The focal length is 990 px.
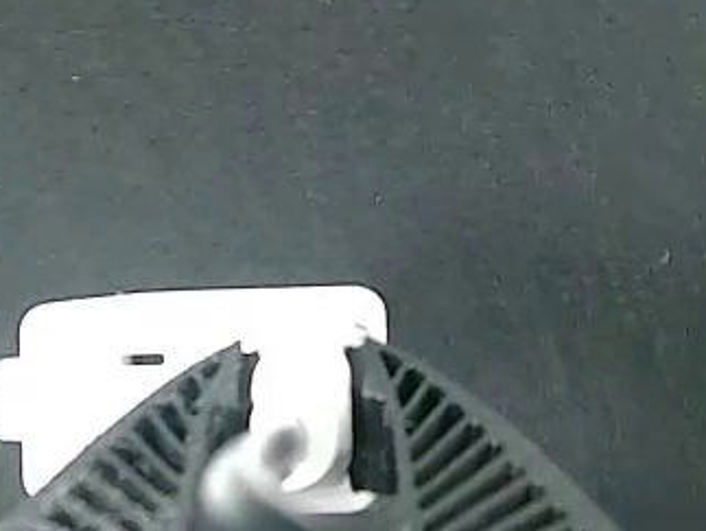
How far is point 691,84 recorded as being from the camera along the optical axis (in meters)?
0.25

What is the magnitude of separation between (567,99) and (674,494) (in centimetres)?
10.2

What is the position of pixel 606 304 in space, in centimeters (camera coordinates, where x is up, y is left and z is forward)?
(-0.9, -5.9, 22.8)

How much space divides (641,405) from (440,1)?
12.4 cm

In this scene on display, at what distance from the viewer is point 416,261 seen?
241 mm

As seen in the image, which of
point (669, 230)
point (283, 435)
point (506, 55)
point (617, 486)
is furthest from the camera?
point (506, 55)

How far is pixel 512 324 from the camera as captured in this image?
23.0 centimetres

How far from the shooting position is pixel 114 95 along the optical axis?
0.911ft

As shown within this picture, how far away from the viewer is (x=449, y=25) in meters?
0.27

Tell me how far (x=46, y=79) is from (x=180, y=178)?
5.5 centimetres

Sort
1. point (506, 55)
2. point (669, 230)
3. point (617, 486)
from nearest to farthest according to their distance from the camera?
point (617, 486) → point (669, 230) → point (506, 55)

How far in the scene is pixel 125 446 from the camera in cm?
11.0

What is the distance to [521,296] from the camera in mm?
233

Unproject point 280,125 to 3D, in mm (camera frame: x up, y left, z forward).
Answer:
(37, 19, 265)

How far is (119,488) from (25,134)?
7.66 inches

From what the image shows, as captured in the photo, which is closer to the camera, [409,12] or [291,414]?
[291,414]

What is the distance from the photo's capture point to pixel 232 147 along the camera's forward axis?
0.26 m

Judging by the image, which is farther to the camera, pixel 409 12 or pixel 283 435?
pixel 409 12

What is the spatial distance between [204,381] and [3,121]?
0.601ft

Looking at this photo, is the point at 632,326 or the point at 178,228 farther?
the point at 178,228

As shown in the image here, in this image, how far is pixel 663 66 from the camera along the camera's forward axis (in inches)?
9.95

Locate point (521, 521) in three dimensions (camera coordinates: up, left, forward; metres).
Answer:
(-0.025, -0.017, 0.099)

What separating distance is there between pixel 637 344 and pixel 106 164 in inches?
5.72
